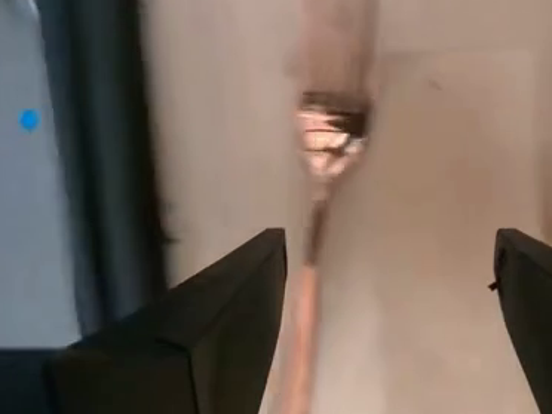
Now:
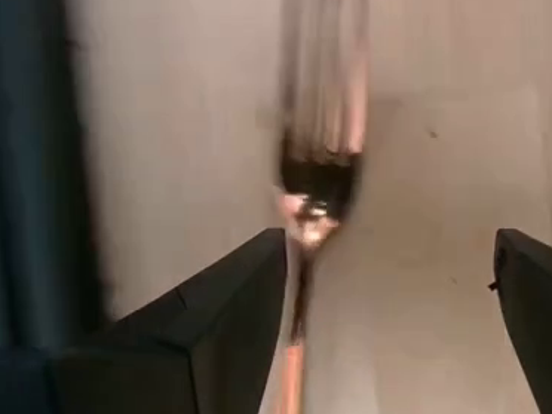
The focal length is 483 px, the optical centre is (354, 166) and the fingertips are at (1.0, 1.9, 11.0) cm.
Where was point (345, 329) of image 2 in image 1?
[355, 262]
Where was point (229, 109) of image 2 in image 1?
[263, 61]
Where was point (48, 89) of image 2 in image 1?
[115, 44]
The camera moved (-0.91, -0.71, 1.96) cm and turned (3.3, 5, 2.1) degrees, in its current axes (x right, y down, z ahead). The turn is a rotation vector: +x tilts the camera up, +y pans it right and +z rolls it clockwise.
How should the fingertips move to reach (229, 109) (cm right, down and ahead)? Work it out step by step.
In image 1: (263, 61)
Lens distortion: small
With the camera's turn undone = (263, 61) rotated by (-3.3, -5, -2.1) degrees = (216, 92)
Disparity in y = 92 - 109 = -17 px
Pixels from centre = 92 - 166 = -74 px
Depth = (focal length * move down - pixels from centre * move ahead) / disparity = (483 * (-0.71) - (-74) * 1.96) / (-17) = (-342.93 - (-145.04)) / (-17) = -197.89 / (-17) = 11.6 cm
Right of the camera = (x - centre x) * depth / focal length = (229 - 354) * 11.6 / 483 = -3.0 cm
Down from the camera = (y - centre y) * depth / focal length = (109 - 166) * 11.6 / 483 = -1.4 cm
From the fingertips = (right, down, depth) - fingertips = (-3.0, -1.4, 11.6) - (1.0, 1.9, 11.0) = (-4.0, -3.3, 0.6) cm
Between the fingers? no
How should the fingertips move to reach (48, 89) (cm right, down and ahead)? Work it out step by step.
In image 1: (115, 44)
Lens distortion: small, but there's too little parallax to triangulate reliably
Depth by eye: about 11.1 cm
Right of the camera = (x - centre x) * depth / focal length = (48 - 354) * 11.1 / 483 = -7.0 cm
Down from the camera = (y - centre y) * depth / focal length = (89 - 166) * 11.1 / 483 = -1.8 cm
From the fingertips = (right, down, depth) - fingertips = (-7.0, -1.8, 11.1) - (1.0, 1.9, 11.0) = (-8.0, -3.7, 0.1) cm
Between the fingers? no
